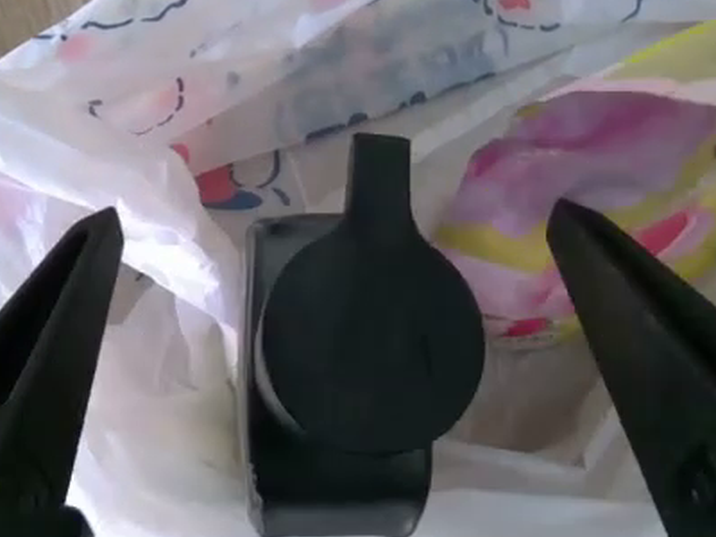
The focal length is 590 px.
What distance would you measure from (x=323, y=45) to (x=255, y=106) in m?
0.031

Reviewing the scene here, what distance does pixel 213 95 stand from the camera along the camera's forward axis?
18.9 cm

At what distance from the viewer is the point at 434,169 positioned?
20.9 cm

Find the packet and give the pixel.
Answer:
(647, 167)

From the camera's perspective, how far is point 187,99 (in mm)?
185

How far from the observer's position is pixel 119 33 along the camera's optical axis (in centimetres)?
16.6

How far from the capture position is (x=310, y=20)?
0.192 metres

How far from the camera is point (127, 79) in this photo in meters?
0.174

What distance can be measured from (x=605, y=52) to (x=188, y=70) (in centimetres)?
14.7

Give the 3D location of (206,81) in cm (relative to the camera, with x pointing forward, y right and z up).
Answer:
(18.6, -5.0, 6.2)

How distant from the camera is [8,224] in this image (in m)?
0.158

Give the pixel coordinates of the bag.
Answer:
(20, 167)

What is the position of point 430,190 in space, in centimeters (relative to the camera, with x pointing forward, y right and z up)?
(20.8, 2.5, 2.8)

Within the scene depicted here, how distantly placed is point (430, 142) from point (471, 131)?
15 mm

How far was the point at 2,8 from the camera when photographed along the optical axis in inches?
7.56
